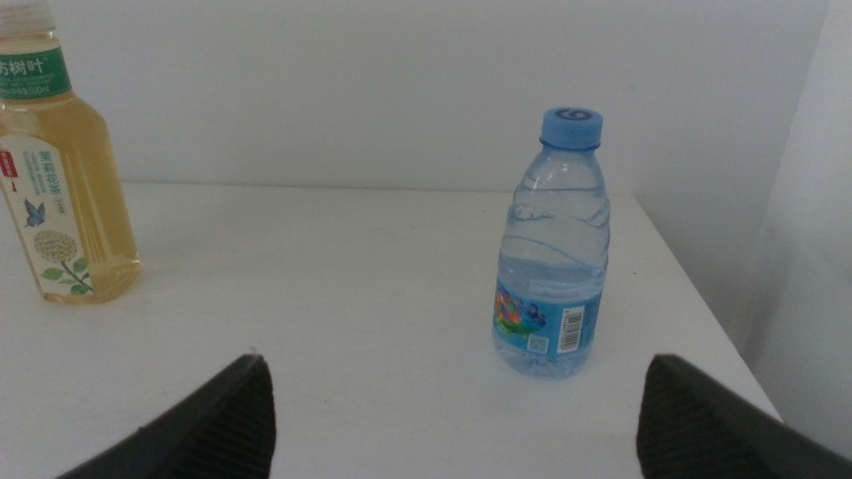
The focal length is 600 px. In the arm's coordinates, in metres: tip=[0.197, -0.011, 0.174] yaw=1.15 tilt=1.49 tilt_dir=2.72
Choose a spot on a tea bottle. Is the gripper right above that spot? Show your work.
Tea bottle: pixel (60, 186)
Going straight down, the gripper lands: below the picture
Offset right in the picture ≈ -0.246 m
Offset up in the picture ≈ 0.279 m
Picture right, in the arm's axes = (cos(yaw), sin(yaw)) = (cos(1.15), sin(1.15)) = (0.408, 0.913)
Picture up, in the arm's axes = (-sin(yaw), cos(yaw)) = (-0.913, 0.408)
Move = offset right · picture right + offset up · picture up = -0.246 · (0.408, 0.913) + 0.279 · (-0.913, 0.408) = (-0.355, -0.111) m
Goal = tip + move = (0.197, -0.011) + (-0.355, -0.111) = (-0.158, -0.122) m
Length of the move = √((-0.355)² + (-0.111)²) = 0.372 m
Lined up (within 0.02 m)? 0.372 ≥ 0.02, so no
